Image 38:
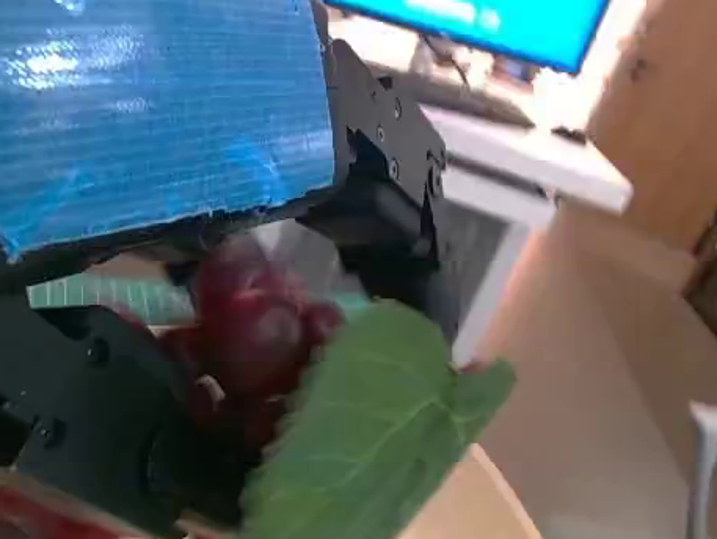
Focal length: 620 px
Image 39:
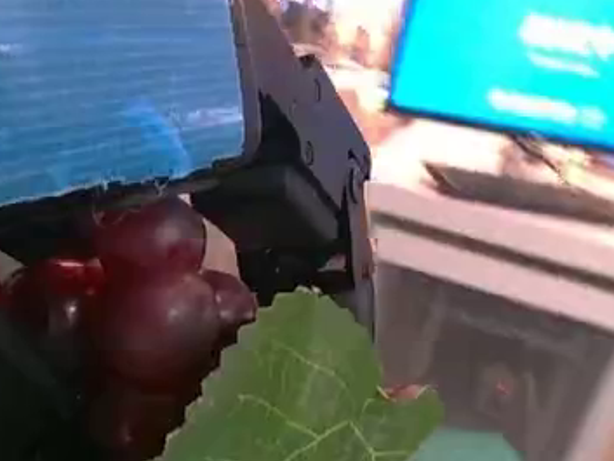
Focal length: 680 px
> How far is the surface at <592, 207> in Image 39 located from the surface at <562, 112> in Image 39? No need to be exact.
0.2 meters
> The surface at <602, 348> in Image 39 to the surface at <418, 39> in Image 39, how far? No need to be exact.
0.8 meters
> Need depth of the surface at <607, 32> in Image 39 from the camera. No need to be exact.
1.3 meters
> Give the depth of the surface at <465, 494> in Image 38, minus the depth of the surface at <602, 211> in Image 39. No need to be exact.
-1.1 meters
